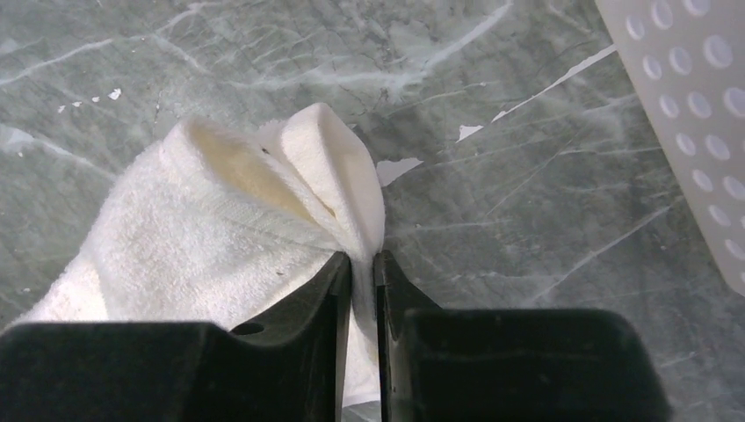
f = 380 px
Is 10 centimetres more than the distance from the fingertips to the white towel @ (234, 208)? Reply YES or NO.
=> YES
